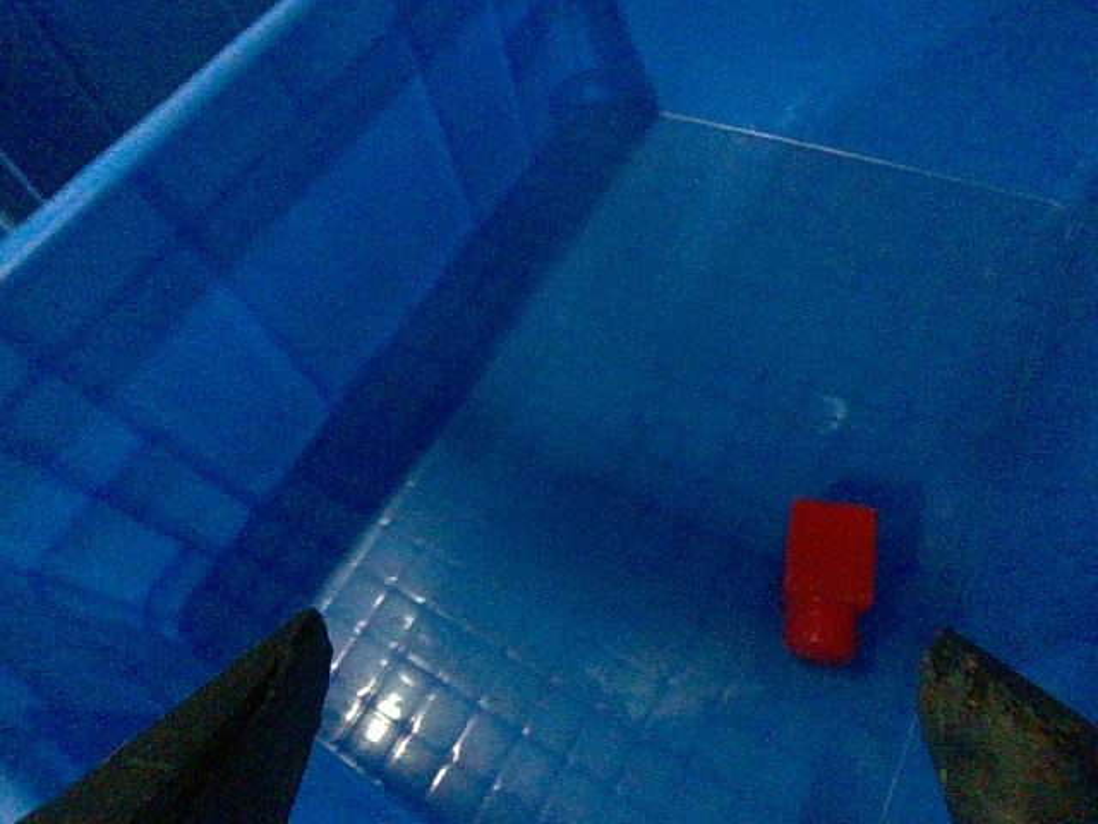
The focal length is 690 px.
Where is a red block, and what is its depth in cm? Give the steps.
Location: (832, 575)
Edge pixels: (824, 665), (835, 502)
Size in pixels = √((835 − 824)² + (665 − 502)²) = 163 px
Physical size ≈ 6.1 cm
Distance = focal length × physical size ÷ size in pixels = 690 × 6.1 ÷ 163 = 25.8 cm
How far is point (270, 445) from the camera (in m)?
0.325
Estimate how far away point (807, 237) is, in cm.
37.6
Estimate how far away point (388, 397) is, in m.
0.364
